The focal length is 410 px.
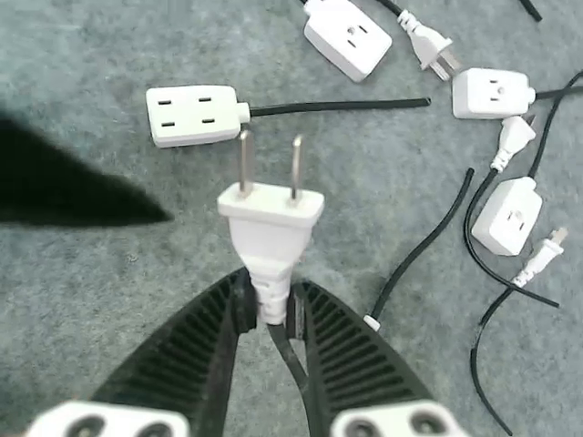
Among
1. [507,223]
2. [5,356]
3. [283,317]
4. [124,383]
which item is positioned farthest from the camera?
[507,223]

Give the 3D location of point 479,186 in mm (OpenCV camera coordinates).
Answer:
(129, -24, 297)

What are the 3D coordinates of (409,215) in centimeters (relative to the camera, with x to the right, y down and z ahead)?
(7.5, -0.2, 28.2)

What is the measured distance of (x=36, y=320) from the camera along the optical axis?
0.742 feet

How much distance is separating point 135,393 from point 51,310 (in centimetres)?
18.3

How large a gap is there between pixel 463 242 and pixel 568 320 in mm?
111

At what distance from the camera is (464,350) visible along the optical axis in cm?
29.2

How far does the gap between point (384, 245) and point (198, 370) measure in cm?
20.4

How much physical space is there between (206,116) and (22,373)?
0.173m

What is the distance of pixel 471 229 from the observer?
0.293 m

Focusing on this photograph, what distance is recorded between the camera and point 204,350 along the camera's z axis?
96mm

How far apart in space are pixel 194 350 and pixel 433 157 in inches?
9.35

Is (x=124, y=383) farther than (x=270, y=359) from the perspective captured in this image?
No

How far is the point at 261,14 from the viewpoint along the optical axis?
0.258m

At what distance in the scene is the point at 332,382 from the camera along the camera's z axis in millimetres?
88

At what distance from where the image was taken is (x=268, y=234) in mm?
101

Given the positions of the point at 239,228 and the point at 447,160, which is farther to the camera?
the point at 447,160

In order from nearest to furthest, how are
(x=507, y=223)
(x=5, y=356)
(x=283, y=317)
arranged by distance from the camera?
(x=283, y=317), (x=5, y=356), (x=507, y=223)

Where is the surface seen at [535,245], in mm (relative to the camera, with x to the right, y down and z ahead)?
(175, 20, 308)

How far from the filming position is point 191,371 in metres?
0.088

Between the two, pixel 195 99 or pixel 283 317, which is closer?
pixel 283 317

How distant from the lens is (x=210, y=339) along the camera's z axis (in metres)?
0.099

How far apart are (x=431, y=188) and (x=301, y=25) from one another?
0.139 meters
